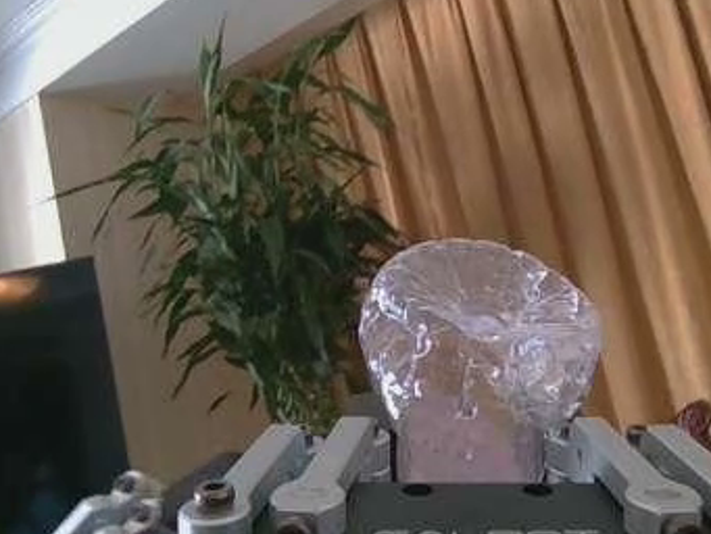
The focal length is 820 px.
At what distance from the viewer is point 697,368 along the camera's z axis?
2188mm

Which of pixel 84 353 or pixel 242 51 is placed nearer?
pixel 84 353

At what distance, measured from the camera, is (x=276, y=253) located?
2184mm

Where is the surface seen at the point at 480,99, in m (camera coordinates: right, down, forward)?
(0.408, -0.546, 2.604)

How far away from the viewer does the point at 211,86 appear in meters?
2.175

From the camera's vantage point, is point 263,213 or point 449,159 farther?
point 449,159

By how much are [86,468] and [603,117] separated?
1.809 m

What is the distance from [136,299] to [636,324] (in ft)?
5.491

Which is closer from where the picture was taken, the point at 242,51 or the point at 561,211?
the point at 561,211

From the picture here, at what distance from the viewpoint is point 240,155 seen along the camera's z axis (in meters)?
2.264

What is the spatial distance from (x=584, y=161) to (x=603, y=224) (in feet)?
0.643

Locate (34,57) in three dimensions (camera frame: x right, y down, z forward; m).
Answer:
(-1.082, -0.713, 2.805)

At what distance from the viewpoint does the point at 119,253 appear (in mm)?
2900

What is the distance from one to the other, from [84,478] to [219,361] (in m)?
0.757

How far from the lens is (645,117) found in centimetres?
224.8

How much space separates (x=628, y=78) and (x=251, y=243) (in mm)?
1163

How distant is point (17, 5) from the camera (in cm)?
268.9

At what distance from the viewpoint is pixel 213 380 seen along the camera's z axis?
120.04 inches

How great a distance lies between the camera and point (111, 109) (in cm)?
300.2

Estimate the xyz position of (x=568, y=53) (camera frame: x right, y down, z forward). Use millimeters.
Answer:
(647, -651, 2408)

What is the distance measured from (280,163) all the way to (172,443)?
1.123 m
